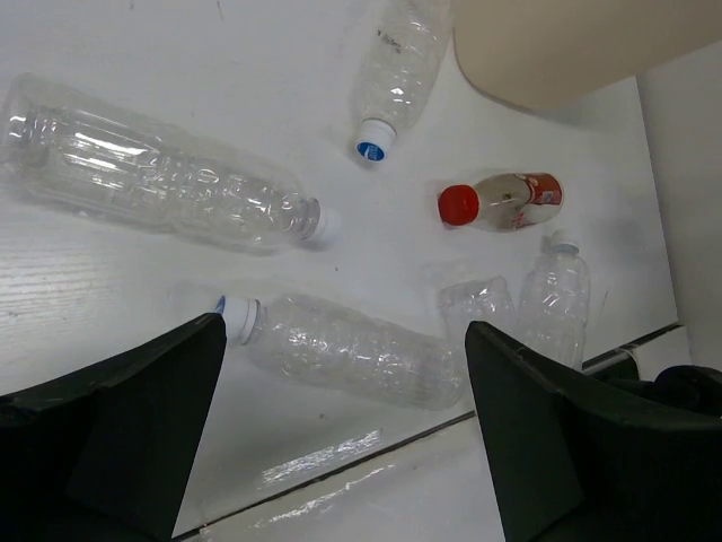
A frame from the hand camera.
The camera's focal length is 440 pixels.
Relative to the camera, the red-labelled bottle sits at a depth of eighteen inches.
